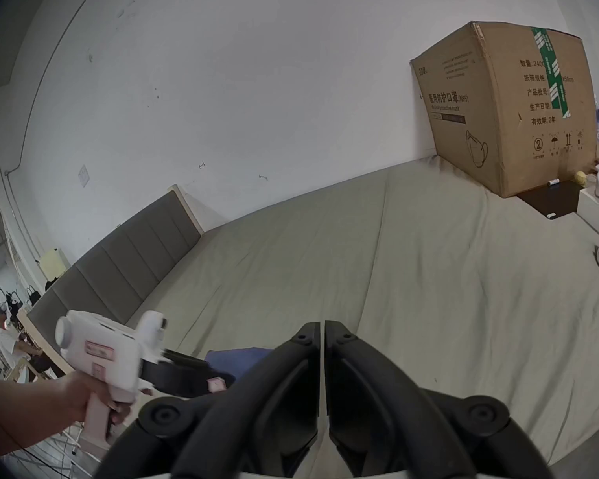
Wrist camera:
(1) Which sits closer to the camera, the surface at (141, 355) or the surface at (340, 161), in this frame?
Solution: the surface at (141, 355)
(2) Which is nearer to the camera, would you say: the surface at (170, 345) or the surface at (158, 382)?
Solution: the surface at (158, 382)
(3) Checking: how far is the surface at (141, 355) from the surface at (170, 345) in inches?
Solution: around 16.1 inches
